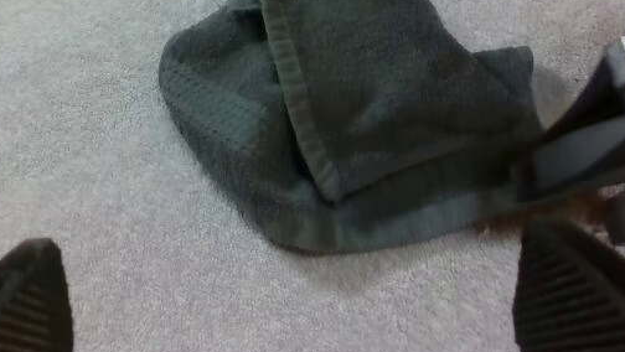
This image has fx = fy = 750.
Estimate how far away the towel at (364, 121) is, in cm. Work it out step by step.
Physical size ≈ 19.9 cm
Edges: (205, 17), (504, 213)
Apparent size = sqrt((504 - 205)^2 + (213 - 17)^2) = 358 px
Depth = focal length * physical size / apparent size = 750 * 19.9 / 358 = 41.7 cm
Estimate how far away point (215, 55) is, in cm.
43.9
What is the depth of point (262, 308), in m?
0.39
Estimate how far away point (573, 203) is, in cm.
39.6
